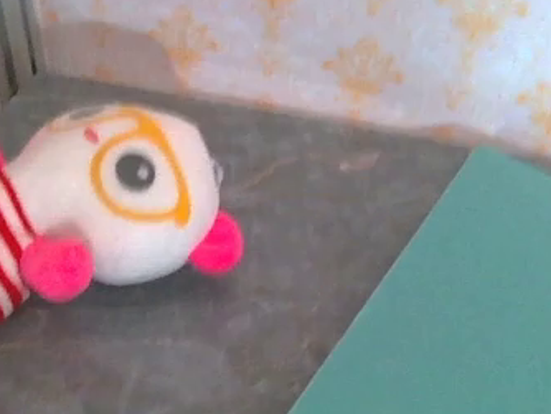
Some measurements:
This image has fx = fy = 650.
The point at (x=35, y=98) has a depth from the camera of 515 mm.
The point at (x=114, y=40) has a depth from the camera of 524 mm.
The point at (x=538, y=149) has a depth from the camera of 502 mm.
The point at (x=350, y=386) has a depth from the camera of 322 mm.
